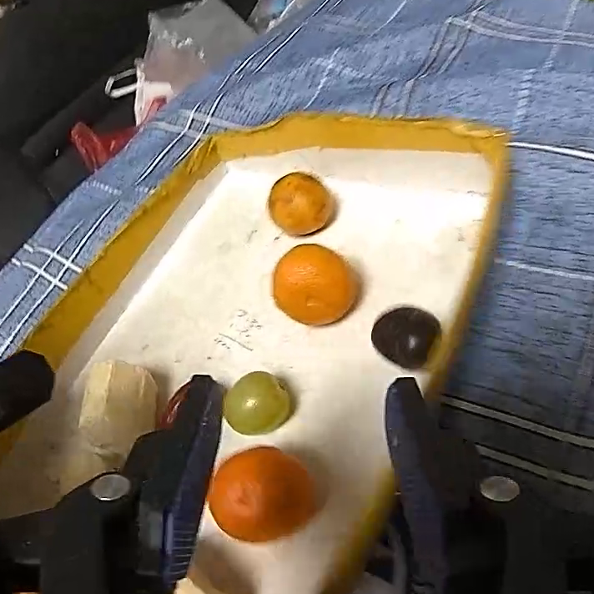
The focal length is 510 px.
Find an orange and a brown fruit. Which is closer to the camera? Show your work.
Orange: pixel (263, 491), depth ≈ 15.2 cm
Brown fruit: pixel (299, 205), depth ≈ 24.8 cm
Depths: 15.2 < 24.8
Closer to the camera: orange
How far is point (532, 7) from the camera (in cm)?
34.6
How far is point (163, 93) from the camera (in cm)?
75.5
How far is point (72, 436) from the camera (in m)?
0.225
